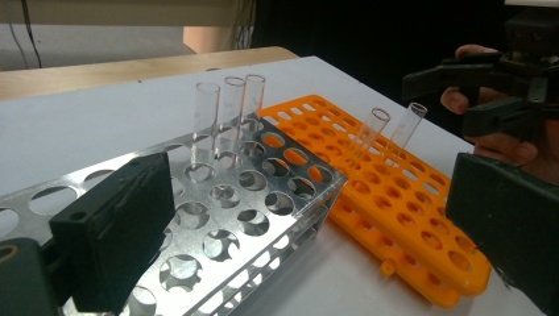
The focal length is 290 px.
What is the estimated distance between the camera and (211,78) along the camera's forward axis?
437 millimetres

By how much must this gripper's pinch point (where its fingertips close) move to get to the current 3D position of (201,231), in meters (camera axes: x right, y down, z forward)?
(-0.050, 0.031, 0.033)

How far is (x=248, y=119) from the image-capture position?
0.740 feet

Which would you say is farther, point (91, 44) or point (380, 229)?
point (91, 44)

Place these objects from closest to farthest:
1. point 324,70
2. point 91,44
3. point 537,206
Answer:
1. point 537,206
2. point 324,70
3. point 91,44

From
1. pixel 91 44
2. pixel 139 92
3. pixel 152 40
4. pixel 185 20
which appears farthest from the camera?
pixel 152 40

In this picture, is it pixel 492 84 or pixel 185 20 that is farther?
pixel 185 20

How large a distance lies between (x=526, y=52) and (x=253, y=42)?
1.399 metres

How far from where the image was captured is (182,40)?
7.407 feet

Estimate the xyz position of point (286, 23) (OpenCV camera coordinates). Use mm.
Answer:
(45, -667, 1409)

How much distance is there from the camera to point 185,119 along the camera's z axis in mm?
339

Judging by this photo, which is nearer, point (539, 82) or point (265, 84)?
point (539, 82)

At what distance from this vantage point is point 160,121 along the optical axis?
1.060 feet

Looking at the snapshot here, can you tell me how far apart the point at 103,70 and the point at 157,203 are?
42.8 cm

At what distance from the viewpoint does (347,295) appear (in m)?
0.219

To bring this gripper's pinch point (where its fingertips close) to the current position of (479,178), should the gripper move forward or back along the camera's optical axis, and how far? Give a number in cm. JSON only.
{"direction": "back", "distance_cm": 3.3}

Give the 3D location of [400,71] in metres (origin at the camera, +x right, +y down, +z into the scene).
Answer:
(0.486, -0.341, 1.128)

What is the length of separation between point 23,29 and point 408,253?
65.89 inches

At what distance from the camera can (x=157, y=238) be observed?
0.079m

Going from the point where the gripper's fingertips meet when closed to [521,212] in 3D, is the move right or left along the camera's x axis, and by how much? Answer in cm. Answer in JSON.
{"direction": "right", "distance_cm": 4.7}

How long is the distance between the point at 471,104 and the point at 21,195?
1.185 feet

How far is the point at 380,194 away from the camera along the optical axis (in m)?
0.246

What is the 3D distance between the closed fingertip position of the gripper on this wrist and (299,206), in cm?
7.0

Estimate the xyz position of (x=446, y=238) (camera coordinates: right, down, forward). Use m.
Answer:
(0.133, 0.065, 0.224)

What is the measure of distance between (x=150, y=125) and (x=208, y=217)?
0.202m

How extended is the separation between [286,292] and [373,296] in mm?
72

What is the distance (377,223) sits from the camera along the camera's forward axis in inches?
8.91
